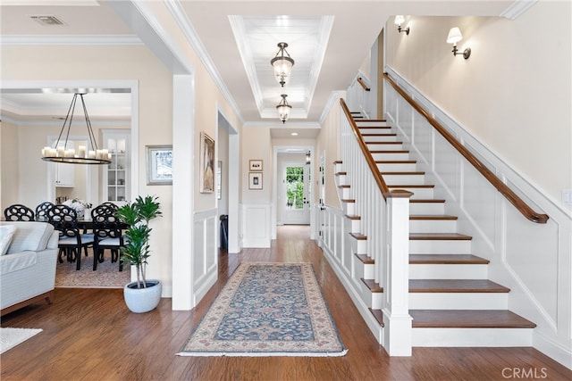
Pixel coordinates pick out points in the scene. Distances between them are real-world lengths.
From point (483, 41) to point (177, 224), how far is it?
350cm

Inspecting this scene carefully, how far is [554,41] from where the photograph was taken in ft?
7.25

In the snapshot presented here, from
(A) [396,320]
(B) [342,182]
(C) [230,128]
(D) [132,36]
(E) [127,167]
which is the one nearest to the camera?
(A) [396,320]

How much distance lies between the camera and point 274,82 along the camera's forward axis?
5.14 m

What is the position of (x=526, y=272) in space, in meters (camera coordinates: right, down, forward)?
(1.88, 0.64, 2.41)

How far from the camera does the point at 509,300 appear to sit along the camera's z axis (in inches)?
100

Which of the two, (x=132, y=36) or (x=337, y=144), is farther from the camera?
(x=337, y=144)

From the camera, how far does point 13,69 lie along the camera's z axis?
346 cm

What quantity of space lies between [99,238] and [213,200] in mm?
2116

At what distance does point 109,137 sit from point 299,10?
614 cm

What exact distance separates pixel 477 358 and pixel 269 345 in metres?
1.50

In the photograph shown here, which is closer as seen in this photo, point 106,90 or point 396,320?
point 396,320

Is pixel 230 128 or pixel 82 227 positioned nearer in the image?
pixel 82 227

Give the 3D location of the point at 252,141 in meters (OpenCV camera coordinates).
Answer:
(-0.75, -1.10, 6.93)

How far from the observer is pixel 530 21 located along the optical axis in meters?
2.42

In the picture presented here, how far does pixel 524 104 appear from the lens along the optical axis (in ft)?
8.12

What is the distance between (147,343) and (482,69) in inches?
152

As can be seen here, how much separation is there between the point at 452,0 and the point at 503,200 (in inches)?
66.8

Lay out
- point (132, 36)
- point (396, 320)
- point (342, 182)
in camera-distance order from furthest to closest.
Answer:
1. point (342, 182)
2. point (132, 36)
3. point (396, 320)

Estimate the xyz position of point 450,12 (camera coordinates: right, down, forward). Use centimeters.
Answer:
(140, -151, 261)

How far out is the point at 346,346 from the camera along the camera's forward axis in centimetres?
238

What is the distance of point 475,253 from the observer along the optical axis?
3002 millimetres

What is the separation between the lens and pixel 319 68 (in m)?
3.96
